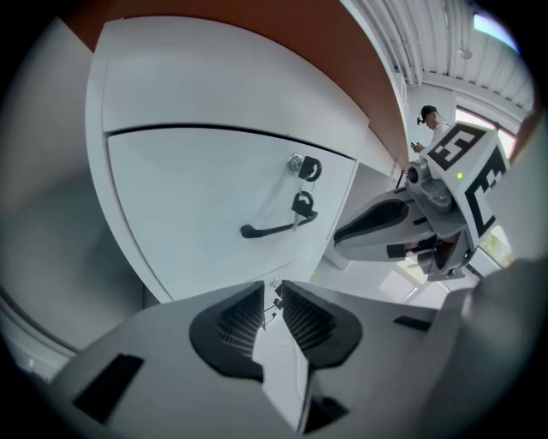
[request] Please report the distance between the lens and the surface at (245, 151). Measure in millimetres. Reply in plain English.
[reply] The surface at (245, 151) sits 95 mm from the camera.
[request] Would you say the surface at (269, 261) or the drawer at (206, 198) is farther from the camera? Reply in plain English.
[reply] Of the surface at (269, 261) and the drawer at (206, 198), the more remote from the camera is the surface at (269, 261).
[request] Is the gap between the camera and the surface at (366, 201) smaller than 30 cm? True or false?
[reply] false
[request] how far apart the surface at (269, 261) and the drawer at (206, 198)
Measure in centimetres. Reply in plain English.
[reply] Taking depth into account, the surface at (269, 261) and the drawer at (206, 198) are 12.7 cm apart.
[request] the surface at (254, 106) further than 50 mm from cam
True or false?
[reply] true
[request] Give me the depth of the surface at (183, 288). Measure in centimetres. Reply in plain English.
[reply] From the lens, the surface at (183, 288) is about 11.6 cm away.
